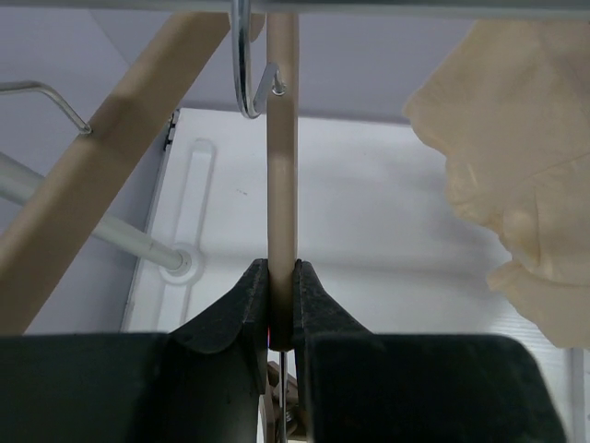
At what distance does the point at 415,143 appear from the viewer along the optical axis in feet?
1.755

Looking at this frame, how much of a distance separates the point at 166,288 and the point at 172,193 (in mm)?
143

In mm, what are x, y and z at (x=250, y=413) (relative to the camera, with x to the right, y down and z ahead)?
(-11, 44, 83)

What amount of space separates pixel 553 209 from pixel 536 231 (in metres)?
0.026

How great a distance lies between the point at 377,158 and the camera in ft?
1.750

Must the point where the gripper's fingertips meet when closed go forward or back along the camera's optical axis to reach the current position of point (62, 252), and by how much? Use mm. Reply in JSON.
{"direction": "back", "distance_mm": 30}

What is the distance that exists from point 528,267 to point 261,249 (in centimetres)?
32.5

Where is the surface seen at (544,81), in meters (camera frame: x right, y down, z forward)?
(0.146, -0.086, 0.211)

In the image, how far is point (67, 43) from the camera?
14.88 inches

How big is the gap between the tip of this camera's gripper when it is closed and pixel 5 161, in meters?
0.163

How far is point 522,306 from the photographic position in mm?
316

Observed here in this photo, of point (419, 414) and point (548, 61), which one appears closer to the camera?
point (419, 414)

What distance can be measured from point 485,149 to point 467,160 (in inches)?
1.14

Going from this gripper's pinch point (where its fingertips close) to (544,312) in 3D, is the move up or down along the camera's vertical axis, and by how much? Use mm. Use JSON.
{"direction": "down", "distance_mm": 55}

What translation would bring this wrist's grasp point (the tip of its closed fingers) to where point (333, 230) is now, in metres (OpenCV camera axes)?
(0.056, -0.011, 0.361)

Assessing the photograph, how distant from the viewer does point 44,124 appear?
0.355 meters

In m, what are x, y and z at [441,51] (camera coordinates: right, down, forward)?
(0.167, -0.204, 0.417)

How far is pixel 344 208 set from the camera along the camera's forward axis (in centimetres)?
51.8

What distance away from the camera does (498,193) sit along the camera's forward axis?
0.304 meters

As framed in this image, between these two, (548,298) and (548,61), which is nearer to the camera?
(548,61)

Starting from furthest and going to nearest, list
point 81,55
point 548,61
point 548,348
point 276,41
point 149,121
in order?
point 548,348 > point 81,55 > point 548,61 > point 149,121 > point 276,41

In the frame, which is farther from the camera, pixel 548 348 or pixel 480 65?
pixel 548 348

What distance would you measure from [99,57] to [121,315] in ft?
1.128

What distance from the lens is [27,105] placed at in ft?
1.097

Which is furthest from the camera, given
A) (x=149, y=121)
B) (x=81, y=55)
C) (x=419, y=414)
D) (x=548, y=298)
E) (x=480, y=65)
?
(x=81, y=55)

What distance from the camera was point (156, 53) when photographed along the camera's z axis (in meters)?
0.144

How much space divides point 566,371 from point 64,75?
0.673 metres
